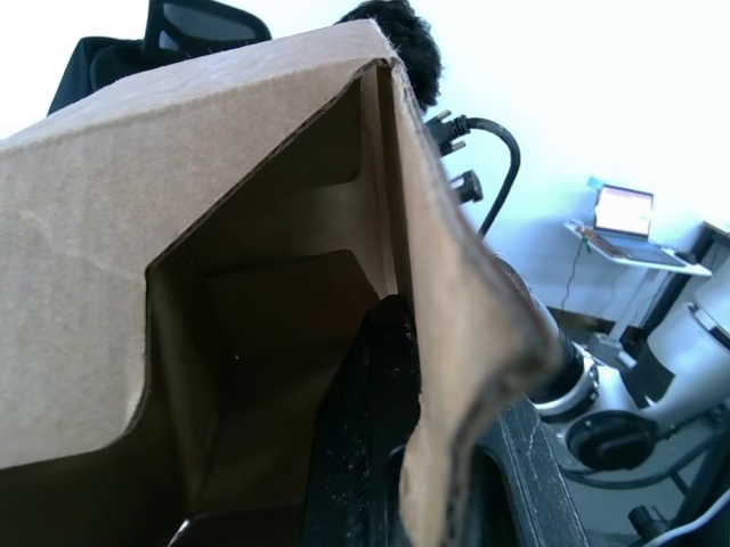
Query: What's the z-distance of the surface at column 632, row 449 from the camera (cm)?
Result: Roughly 34.3 cm.
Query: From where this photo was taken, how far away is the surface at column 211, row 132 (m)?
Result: Roughly 0.053 m.
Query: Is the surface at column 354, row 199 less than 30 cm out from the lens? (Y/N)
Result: Y.
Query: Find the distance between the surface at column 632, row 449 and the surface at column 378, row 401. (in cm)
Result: Roughly 36.5 cm.
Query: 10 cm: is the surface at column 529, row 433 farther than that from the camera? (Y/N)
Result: N.
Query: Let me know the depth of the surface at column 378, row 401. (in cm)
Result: Roughly 6.4 cm.
